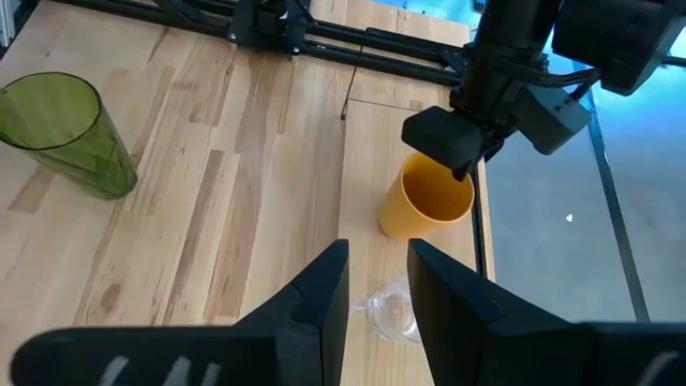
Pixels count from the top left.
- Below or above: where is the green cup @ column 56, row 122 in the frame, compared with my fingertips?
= above
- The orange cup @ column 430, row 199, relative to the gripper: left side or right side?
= right
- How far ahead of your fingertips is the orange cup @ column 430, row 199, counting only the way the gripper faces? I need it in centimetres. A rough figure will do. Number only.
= 32
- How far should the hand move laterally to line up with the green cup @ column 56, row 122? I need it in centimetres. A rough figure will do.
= left by 33
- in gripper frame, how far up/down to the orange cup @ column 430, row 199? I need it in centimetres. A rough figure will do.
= down by 11
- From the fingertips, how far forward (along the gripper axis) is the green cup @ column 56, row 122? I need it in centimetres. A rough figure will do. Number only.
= 28
